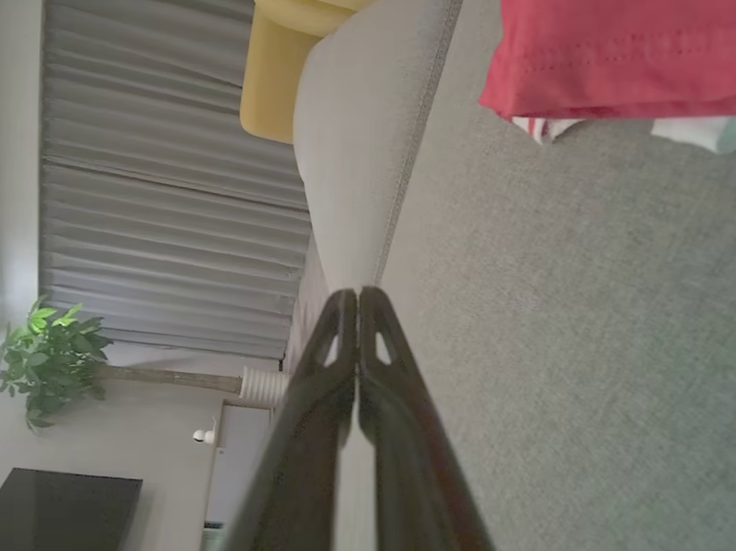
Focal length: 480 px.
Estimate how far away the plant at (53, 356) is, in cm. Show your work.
True size: about 69.7 cm
Opposite edges: (46, 425), (58, 317)
Apparent size = sqrt((58 - 46)^2 + (425 - 317)^2) = 109 px
Distance from the camera = focal length * true size / apparent size = 480 * 69.7 / 109 = 306.9 cm
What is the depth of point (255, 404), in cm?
319.5
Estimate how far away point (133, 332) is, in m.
3.985
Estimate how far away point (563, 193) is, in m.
0.192
